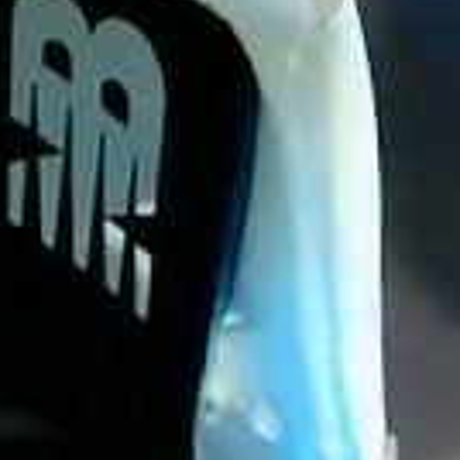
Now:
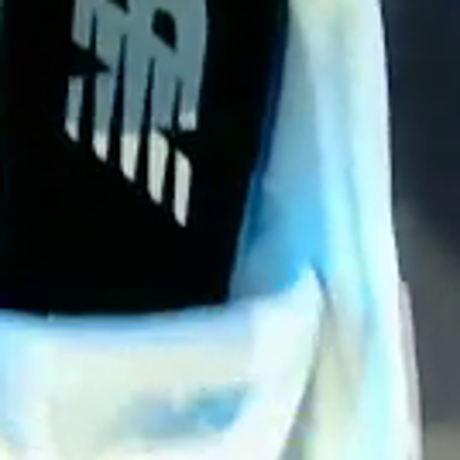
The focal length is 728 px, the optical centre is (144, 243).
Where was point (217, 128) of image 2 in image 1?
[180, 214]
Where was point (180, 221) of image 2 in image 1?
[141, 317]
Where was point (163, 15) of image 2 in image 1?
[113, 86]
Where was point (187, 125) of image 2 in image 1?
[145, 212]
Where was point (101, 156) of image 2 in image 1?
[49, 245]
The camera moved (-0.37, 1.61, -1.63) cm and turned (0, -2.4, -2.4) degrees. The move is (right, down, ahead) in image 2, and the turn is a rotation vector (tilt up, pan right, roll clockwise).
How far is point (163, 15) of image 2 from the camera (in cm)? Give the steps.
Same point in image 1: (113, 86)
Lens distortion: too large to triangulate
Estimated depth ≈ 13.9 cm
